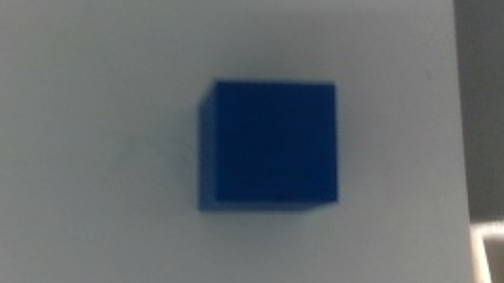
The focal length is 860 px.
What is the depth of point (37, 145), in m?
0.38
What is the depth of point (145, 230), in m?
0.38
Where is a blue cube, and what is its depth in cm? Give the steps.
Location: (267, 143)
Edges: (268, 82), (268, 209)
Span in pixels = 209 - 82 = 127 px
Real span ~ 5.0 cm
Depth = focal length * real span / span in pixels = 860 * 5.0 / 127 = 33.9 cm
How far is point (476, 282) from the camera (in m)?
0.39
